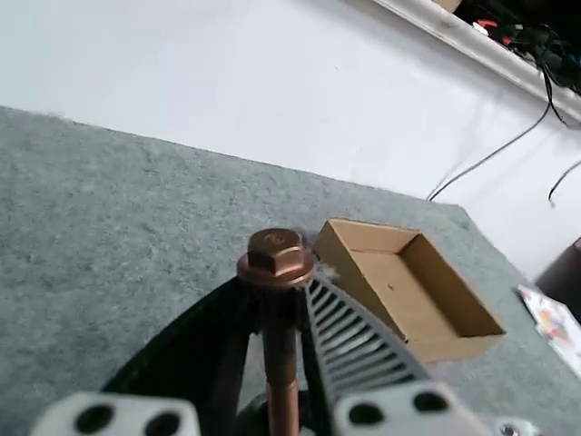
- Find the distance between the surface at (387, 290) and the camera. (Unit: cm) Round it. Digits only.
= 45
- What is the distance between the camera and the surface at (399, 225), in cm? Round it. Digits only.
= 60
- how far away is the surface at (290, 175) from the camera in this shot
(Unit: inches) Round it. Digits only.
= 22
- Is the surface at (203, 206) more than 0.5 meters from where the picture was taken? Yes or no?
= No.
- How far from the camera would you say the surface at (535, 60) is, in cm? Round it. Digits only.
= 59
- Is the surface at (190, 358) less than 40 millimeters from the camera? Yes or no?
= No.
